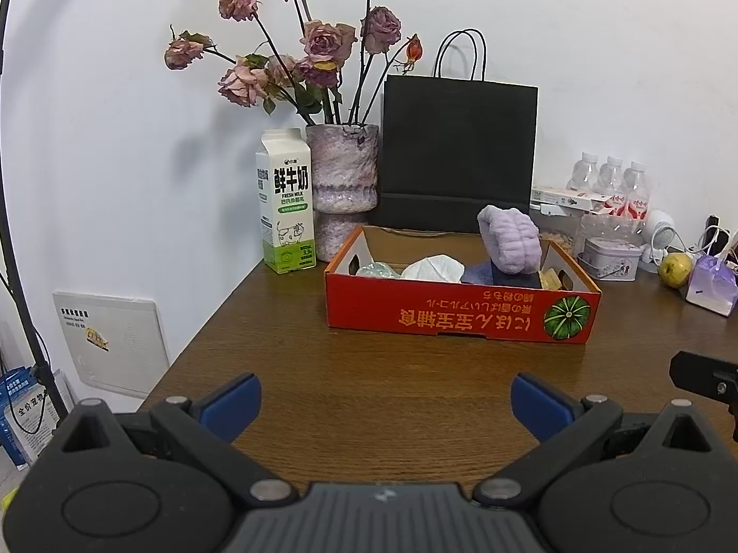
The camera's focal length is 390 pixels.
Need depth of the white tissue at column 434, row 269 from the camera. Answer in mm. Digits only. 501
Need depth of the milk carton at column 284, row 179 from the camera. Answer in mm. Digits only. 587
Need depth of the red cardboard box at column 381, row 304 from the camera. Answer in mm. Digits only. 450
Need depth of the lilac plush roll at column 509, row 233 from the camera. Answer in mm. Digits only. 428
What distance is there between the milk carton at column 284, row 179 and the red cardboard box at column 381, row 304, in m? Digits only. 0.28
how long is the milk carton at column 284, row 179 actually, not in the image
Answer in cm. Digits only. 23
